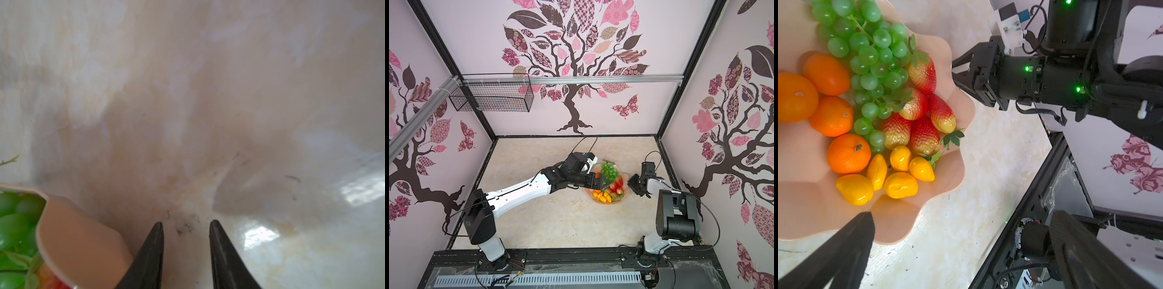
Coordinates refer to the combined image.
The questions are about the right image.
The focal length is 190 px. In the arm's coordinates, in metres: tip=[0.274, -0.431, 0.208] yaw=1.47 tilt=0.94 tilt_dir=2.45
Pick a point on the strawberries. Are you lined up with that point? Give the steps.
Strawberries: at (921, 133)
Where the gripper would land, going straight down: (875, 195)
Error right in the image ~ 0.047 m
Error up in the image ~ 0.072 m
Image right, in the arm's axes = (cos(yaw), sin(yaw)) = (cos(1.47), sin(1.47)) = (0.101, 0.995)
Image up, in the arm's axes = (-sin(yaw), cos(yaw)) = (-0.995, 0.101)
Move = error right * image right + error up * image up = 0.047 * (0.101, 0.995) + 0.072 * (-0.995, 0.101) = (-0.067, 0.054) m
Target = tip + move = (0.274, -0.431) + (-0.067, 0.054) = (0.207, -0.377) m
Distance to move = sqrt((-0.067)**2 + 0.054**2) = 0.086 m
Lined up (within 0.02 m)? 0.086 >= 0.02, so no
